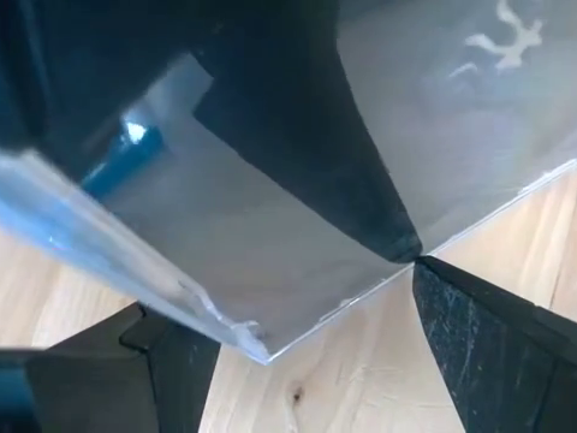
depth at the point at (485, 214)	11.8cm
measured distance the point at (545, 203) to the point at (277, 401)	9.8cm
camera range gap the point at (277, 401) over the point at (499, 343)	3.4cm
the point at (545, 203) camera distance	11.8cm
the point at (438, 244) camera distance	11.9cm
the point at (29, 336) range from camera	10.2cm
